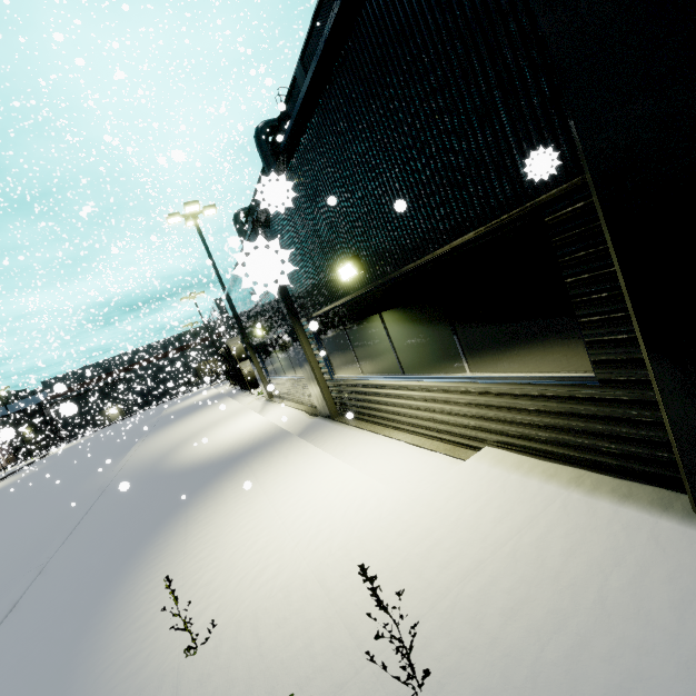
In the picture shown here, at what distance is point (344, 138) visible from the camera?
4491 millimetres

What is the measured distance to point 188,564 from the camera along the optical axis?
444 centimetres

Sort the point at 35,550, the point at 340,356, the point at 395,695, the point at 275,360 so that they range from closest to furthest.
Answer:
the point at 395,695, the point at 340,356, the point at 35,550, the point at 275,360

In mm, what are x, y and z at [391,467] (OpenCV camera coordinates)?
(642, 1742, 5186)

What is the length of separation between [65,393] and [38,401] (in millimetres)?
4252

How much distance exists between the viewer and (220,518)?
5.40 metres

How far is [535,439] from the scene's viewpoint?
3680 millimetres

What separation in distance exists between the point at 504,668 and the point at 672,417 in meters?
1.85

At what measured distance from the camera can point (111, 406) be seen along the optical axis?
64512 mm

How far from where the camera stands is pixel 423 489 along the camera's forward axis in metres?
4.28

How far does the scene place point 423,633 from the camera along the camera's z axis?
236cm

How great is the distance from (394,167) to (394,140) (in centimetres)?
26

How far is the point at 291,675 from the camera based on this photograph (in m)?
2.44

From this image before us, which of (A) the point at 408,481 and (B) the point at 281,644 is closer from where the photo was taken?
(B) the point at 281,644

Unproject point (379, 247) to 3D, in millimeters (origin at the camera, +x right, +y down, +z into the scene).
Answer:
(421, -1339, 4730)

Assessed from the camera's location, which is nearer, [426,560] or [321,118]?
[426,560]

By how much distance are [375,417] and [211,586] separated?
4.00 meters

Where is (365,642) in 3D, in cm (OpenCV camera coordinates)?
(12, 205, 247)

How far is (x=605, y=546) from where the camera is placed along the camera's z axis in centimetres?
246

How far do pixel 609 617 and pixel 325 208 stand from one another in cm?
547

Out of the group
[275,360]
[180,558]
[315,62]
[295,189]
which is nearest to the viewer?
[315,62]

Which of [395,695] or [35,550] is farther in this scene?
[35,550]

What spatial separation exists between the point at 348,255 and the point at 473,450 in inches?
132
